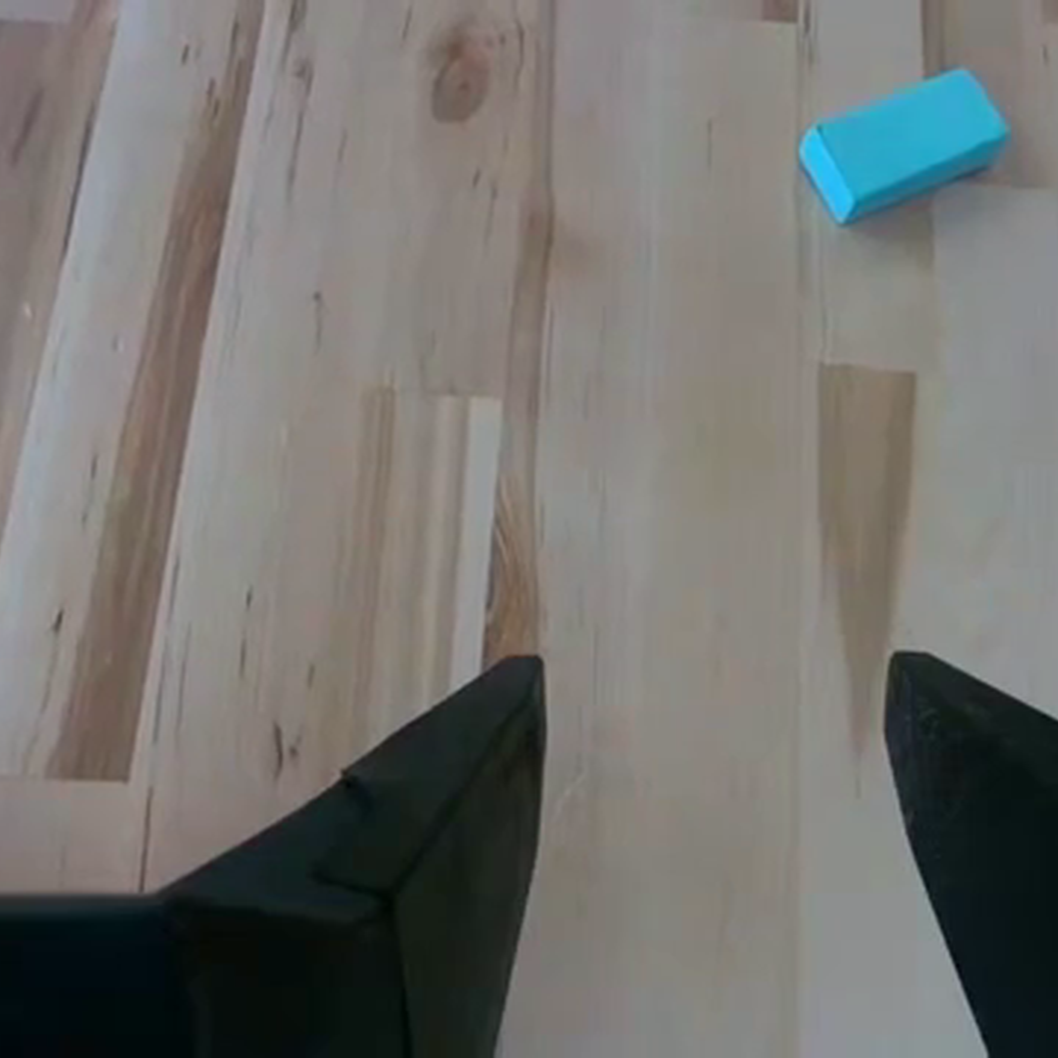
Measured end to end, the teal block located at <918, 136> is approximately 65 mm.
